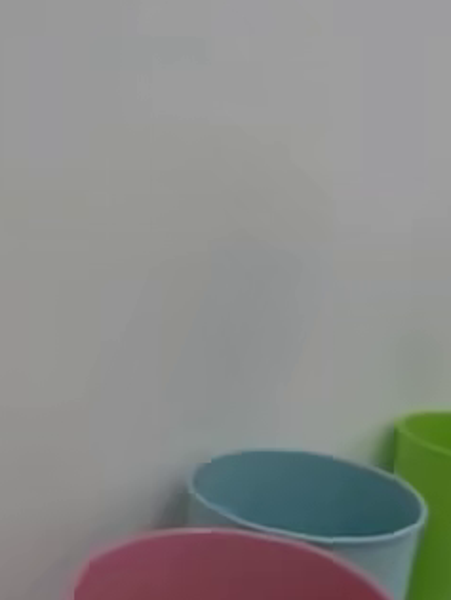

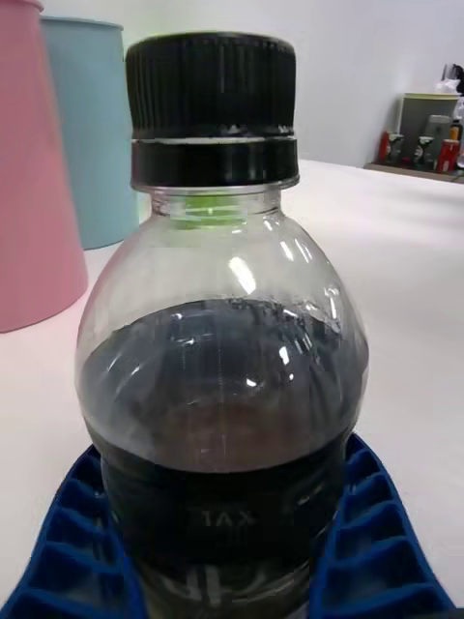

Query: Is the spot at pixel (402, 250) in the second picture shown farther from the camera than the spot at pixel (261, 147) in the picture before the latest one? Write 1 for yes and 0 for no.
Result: 0
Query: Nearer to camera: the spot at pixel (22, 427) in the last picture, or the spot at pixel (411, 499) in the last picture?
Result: spot at pixel (411, 499) in the last picture
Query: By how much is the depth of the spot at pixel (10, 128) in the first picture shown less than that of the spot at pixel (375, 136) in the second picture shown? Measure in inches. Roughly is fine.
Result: 41
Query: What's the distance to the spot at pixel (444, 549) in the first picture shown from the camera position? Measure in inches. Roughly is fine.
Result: 25
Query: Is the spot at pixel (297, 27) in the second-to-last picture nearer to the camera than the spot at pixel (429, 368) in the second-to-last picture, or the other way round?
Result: spot at pixel (297, 27) in the second-to-last picture
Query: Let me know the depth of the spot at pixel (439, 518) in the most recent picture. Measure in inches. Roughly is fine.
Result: 7
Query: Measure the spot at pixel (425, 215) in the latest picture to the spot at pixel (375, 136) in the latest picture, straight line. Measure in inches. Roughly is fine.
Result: 41
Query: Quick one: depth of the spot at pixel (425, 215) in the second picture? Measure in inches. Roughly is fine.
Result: 23
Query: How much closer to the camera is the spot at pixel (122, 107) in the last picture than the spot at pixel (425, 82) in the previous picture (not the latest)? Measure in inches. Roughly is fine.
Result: 9
